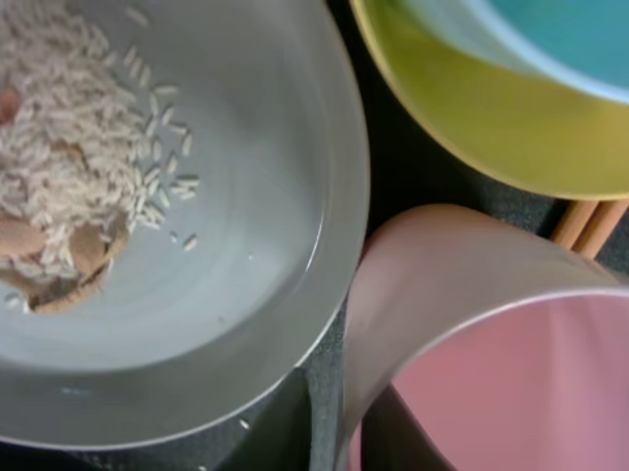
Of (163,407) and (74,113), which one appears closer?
(74,113)

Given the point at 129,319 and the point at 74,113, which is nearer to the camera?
the point at 74,113

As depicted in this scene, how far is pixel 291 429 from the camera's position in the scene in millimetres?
66

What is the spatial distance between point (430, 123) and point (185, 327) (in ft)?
0.370

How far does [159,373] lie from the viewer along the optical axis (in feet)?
0.526

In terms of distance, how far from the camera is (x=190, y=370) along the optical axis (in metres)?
0.158

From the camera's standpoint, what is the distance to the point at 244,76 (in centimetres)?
12.5

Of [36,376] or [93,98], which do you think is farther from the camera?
[36,376]

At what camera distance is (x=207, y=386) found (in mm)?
156

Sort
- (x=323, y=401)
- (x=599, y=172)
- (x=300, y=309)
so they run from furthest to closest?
(x=323, y=401) → (x=300, y=309) → (x=599, y=172)

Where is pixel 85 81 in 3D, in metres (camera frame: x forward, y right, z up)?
(0.122, -0.065, 0.044)

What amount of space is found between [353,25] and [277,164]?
0.153 feet

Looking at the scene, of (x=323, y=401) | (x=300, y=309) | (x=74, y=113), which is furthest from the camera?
(x=323, y=401)

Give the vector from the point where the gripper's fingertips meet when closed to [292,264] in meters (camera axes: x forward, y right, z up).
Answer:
(0.051, -0.010, 0.025)

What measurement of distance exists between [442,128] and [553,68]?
0.137 ft

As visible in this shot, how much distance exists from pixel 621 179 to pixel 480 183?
0.049 m

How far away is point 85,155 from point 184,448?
0.406ft

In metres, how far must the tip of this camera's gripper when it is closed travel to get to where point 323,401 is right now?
0.082

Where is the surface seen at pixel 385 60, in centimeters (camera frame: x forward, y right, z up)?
(8.5, 1.4, 3.5)

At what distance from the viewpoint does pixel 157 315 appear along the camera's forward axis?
153 mm

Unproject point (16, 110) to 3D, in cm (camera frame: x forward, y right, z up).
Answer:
(11.9, -8.2, 3.5)

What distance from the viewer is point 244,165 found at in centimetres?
13.4

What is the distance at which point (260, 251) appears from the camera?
0.145 metres

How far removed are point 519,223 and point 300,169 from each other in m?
0.078

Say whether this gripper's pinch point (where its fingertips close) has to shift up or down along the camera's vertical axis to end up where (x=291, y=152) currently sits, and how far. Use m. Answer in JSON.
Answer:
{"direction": "up", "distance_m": 0.060}

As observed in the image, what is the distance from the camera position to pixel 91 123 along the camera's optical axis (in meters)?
0.125

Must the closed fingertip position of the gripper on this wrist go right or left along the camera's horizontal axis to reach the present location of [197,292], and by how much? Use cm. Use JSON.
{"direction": "left", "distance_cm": 4.4}
